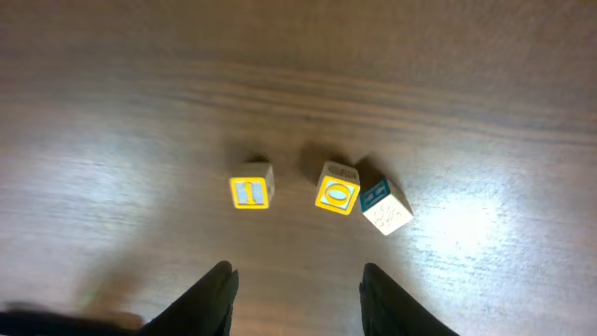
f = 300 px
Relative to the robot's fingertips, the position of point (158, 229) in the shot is higher.
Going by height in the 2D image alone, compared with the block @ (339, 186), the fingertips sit lower.
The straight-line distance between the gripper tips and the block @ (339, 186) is 15 cm.
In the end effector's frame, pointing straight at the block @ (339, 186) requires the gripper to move down.
